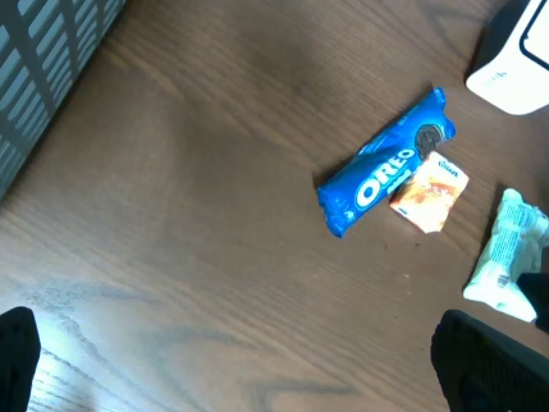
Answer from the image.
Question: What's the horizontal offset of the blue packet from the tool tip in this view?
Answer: 154 mm right

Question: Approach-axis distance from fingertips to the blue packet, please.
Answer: 311 mm

